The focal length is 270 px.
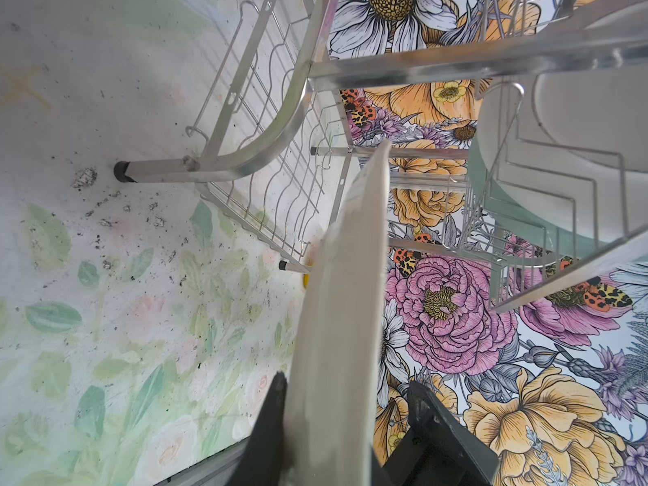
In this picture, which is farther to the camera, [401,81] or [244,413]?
[244,413]

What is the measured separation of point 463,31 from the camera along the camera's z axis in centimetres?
51.3

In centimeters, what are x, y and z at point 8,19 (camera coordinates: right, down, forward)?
(-18.0, -11.9, 14.2)

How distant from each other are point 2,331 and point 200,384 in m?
0.214

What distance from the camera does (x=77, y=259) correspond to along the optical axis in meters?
0.193

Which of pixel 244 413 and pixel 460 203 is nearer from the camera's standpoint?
pixel 244 413

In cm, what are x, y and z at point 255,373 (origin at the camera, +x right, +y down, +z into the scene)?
(-11.7, 20.3, 46.1)

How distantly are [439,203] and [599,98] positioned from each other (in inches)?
30.22

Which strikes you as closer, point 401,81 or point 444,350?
point 401,81

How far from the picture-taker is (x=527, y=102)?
0.715ft

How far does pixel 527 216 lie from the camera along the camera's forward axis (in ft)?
0.735

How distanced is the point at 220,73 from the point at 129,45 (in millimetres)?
107

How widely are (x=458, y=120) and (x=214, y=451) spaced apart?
32.14 inches

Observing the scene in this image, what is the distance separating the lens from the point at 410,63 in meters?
0.152

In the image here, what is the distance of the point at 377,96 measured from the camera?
692mm

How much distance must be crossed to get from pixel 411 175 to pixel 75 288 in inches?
36.98

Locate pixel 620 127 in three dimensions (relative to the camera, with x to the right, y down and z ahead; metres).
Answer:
(0.191, -0.070, 0.187)

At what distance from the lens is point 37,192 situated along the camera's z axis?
16.6cm

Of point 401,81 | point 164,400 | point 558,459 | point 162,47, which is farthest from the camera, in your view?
point 558,459

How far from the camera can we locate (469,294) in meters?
0.835

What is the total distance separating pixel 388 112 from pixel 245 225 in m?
0.549

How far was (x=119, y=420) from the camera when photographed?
244 mm

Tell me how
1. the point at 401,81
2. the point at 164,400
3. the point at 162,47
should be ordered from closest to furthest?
the point at 401,81
the point at 162,47
the point at 164,400
